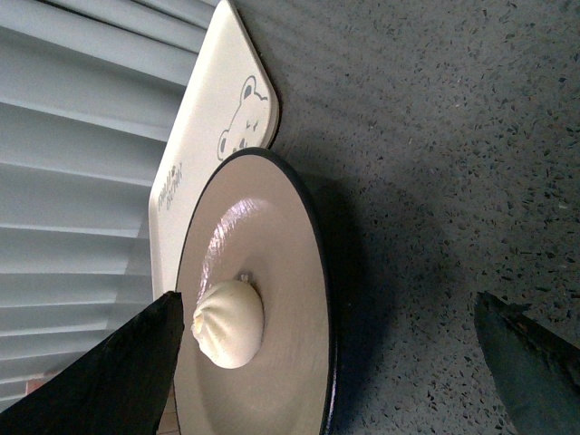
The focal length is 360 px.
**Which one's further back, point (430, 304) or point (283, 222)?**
point (283, 222)

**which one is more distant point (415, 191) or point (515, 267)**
point (415, 191)

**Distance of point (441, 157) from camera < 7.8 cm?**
No.

